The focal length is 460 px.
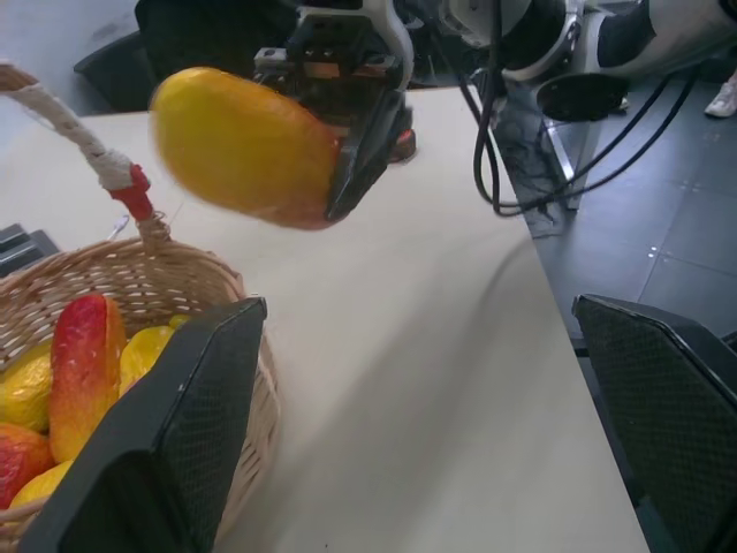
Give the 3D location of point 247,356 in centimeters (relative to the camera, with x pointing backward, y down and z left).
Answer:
(-8.6, 1.5, 2.3)

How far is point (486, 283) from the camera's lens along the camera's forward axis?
15.23 inches

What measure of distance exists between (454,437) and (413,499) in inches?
1.87

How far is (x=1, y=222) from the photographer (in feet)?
1.743

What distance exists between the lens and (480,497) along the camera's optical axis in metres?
0.261

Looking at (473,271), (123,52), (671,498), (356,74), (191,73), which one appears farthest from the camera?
(123,52)

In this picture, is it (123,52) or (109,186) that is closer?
(109,186)

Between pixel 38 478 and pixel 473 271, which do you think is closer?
pixel 38 478

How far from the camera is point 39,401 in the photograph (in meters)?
0.279

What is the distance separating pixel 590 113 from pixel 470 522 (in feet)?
0.964

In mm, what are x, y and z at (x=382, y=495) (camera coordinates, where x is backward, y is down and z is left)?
(-265, 128, -8)

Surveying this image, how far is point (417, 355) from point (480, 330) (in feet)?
0.179

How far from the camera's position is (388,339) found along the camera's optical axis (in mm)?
352

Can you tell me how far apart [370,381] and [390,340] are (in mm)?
40

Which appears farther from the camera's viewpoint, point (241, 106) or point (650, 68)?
point (650, 68)

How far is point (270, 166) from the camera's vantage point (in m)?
0.166

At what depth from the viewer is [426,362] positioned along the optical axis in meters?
0.333

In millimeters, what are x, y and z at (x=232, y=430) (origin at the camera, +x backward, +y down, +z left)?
(-76, 26, 23)

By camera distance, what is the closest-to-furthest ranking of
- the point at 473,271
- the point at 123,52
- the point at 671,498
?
the point at 671,498 < the point at 473,271 < the point at 123,52

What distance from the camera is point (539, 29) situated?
291 mm

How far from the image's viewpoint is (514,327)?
350 mm

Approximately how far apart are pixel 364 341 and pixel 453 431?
0.097m

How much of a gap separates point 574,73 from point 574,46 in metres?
0.017
